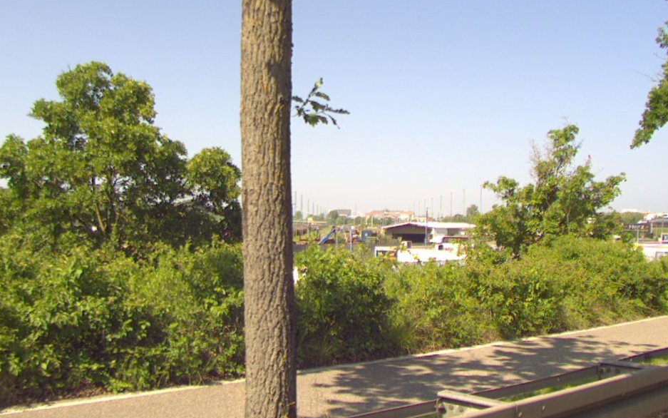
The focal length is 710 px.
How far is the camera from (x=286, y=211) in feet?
11.5

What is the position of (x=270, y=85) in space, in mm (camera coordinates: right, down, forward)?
(-316, -577, 3461)

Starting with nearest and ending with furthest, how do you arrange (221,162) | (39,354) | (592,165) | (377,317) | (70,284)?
(39,354) → (70,284) → (377,317) → (221,162) → (592,165)

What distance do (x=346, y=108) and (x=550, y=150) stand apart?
19.6 m

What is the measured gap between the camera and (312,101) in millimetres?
3448

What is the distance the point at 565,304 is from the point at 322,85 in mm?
11660

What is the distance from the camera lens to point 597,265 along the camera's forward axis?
15.9 metres

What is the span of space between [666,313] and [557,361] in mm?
9430

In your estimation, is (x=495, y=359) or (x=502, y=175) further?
(x=502, y=175)

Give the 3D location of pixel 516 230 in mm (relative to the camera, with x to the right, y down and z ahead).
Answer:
(5254, 622, 21448)

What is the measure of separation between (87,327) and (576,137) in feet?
58.7

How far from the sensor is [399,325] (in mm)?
9598

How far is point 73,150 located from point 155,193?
311 cm

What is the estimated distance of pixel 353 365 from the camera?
26.4 ft

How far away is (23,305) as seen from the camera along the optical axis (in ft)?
19.0

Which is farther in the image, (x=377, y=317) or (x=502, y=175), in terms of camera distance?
(x=502, y=175)

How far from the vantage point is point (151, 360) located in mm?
6476

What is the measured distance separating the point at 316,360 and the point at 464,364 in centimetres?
190

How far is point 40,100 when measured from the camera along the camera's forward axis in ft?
41.1

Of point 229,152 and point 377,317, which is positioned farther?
point 229,152

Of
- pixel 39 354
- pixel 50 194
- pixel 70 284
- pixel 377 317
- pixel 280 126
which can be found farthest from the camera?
pixel 50 194

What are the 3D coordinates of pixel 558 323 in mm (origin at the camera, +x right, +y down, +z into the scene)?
(3903, 1955, 12867)

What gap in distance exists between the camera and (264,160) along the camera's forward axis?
3.45 m
